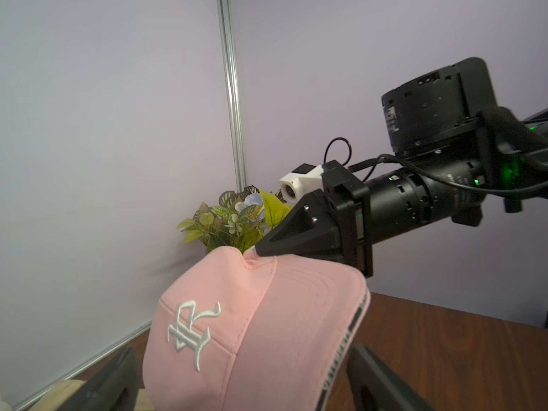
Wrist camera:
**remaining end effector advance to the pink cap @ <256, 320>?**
approximately 1.3 in

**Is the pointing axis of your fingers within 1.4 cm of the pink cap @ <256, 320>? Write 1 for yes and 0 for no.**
0

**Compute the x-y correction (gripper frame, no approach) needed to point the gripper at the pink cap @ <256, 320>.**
right: 0.4 in, then down: 0.9 in

